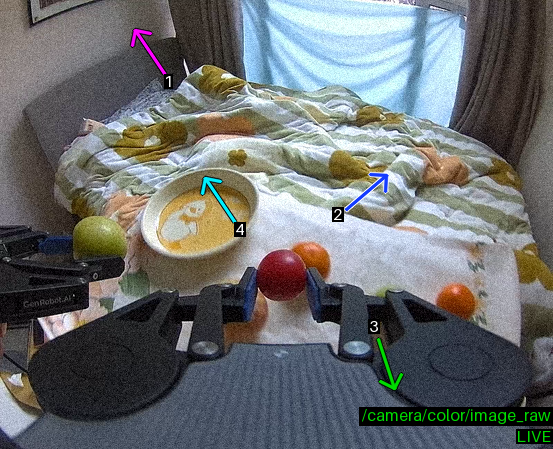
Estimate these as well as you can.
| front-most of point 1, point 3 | Point 3. |
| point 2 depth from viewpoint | 66.7cm. |
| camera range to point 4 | 45.4cm. |
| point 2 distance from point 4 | 48.2cm. |
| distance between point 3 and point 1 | 173.7cm. |
